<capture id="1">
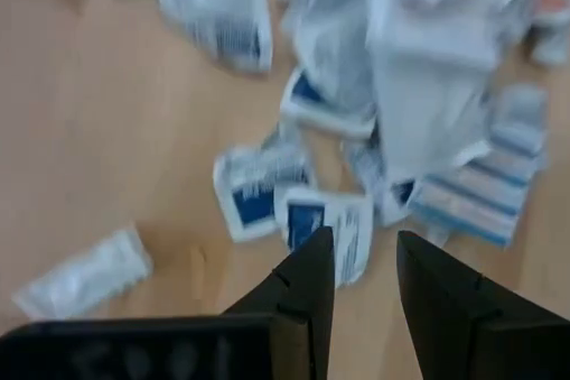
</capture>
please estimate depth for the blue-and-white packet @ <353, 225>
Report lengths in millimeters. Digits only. 181
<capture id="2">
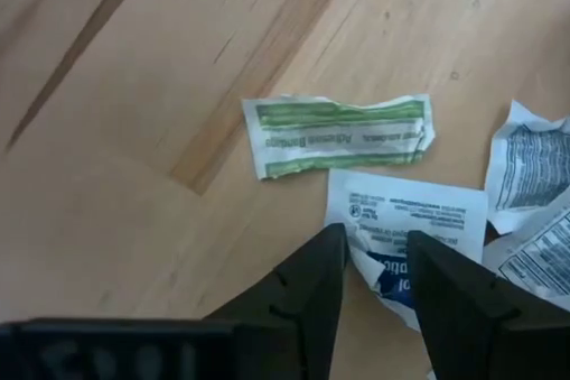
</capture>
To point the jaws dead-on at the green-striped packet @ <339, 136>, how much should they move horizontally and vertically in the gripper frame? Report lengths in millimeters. left: 9, up: 32
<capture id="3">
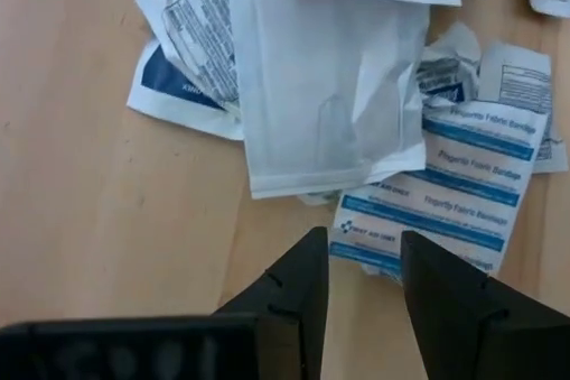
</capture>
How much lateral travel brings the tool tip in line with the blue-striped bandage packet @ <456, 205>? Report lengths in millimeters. right: 30
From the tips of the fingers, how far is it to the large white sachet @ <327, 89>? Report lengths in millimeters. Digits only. 48
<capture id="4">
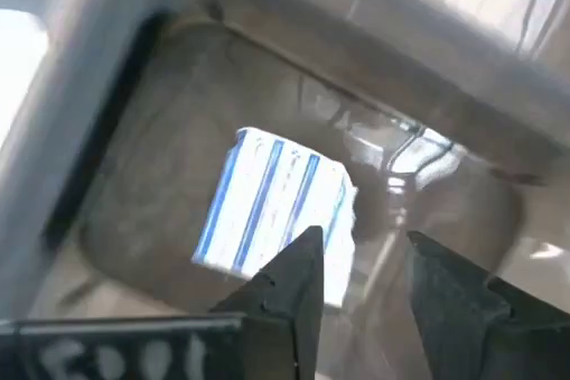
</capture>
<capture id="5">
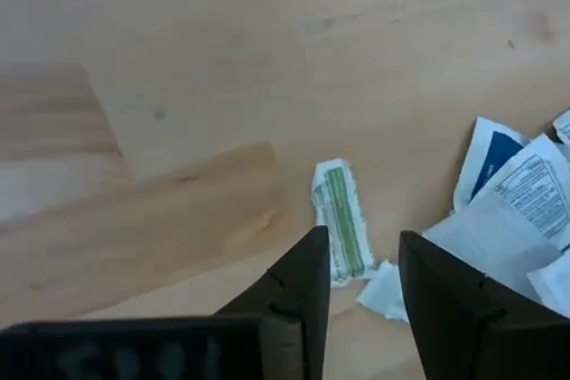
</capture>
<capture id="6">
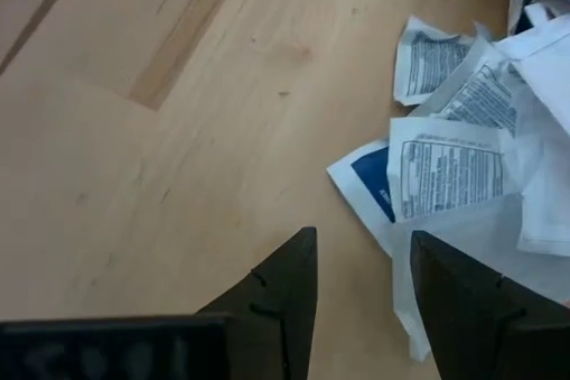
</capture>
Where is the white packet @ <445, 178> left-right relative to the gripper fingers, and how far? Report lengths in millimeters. right: 28
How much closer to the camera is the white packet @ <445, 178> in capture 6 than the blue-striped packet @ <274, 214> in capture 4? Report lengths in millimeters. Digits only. 23
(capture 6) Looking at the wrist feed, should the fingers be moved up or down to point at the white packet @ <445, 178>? up
